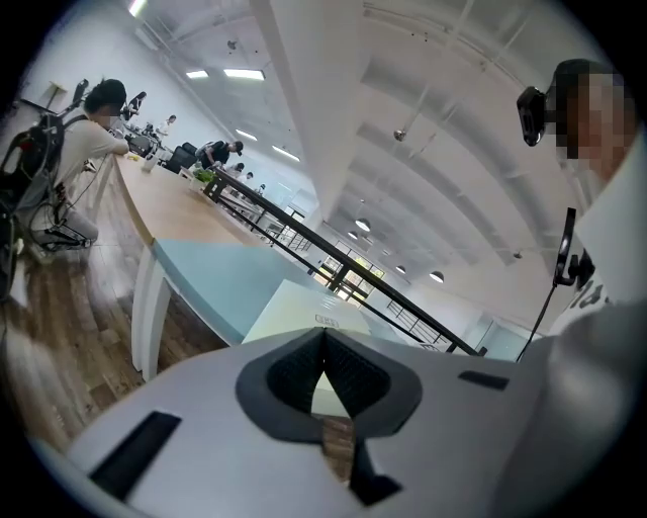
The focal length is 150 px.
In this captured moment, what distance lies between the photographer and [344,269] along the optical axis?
3.500ft

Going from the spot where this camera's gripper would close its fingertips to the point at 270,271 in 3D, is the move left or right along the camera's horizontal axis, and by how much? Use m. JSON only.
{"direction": "left", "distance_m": 0.226}

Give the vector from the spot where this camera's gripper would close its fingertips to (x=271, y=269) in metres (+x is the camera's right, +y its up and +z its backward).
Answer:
(-0.232, -0.002, -0.533)

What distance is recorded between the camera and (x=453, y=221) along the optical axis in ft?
9.99

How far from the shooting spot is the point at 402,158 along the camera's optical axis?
265.0 cm

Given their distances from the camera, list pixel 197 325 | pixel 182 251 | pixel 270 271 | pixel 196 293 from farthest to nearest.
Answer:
pixel 197 325 > pixel 270 271 > pixel 182 251 > pixel 196 293

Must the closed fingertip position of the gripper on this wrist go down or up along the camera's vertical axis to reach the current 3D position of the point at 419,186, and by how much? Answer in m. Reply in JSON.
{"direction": "up", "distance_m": 1.666}

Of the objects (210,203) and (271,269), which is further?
(210,203)

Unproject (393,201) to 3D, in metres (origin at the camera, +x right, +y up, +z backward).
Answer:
(1.994, 1.552, -3.939)

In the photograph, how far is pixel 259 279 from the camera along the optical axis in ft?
1.57

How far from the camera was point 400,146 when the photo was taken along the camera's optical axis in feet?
7.93

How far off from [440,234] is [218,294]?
5017 mm

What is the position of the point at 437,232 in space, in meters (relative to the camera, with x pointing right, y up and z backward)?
(3.259, 0.704, -3.737)

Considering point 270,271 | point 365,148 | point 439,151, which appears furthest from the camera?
point 365,148

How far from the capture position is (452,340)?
1.00 m

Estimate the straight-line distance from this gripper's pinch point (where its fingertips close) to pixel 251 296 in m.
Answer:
0.32

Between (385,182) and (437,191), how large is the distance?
1288 millimetres

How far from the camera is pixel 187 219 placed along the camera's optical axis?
0.47 metres

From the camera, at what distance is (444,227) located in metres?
3.41

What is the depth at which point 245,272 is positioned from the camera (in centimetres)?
45.0

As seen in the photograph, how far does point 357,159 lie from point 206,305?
4.21m

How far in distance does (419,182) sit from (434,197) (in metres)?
0.51

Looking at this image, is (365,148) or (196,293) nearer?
(196,293)

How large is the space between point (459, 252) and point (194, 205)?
5.64m

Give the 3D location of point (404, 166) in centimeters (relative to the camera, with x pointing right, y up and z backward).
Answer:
(176.1, 194.7, -277.2)

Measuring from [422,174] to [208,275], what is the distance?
3.82 meters

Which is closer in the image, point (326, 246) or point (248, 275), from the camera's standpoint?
point (248, 275)
